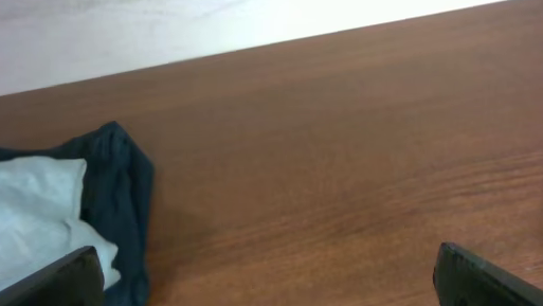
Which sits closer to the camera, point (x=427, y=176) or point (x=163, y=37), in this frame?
Point (x=427, y=176).
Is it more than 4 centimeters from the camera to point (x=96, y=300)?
Yes.
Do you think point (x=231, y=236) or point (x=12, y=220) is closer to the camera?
Point (x=12, y=220).
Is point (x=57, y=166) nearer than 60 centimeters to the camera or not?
Yes.
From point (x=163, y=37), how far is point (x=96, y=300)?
54.9 centimeters.
